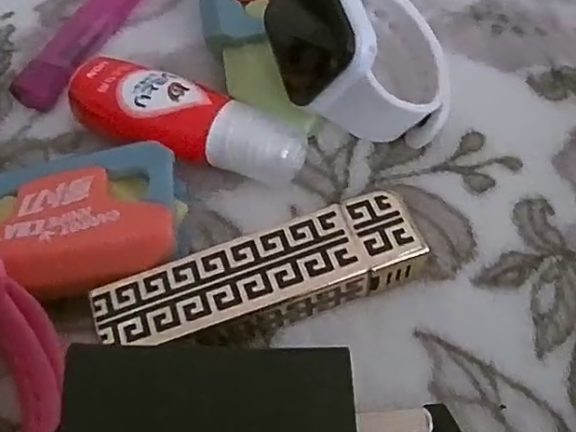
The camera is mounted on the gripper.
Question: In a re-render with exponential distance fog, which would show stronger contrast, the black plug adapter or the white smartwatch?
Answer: The black plug adapter.

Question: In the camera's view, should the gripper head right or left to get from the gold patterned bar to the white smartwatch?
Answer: Right.

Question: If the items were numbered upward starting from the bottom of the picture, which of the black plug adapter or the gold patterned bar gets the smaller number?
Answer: The black plug adapter.

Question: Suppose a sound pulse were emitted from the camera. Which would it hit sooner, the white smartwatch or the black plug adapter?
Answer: The black plug adapter.

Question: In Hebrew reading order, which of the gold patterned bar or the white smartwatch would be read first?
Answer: The white smartwatch.

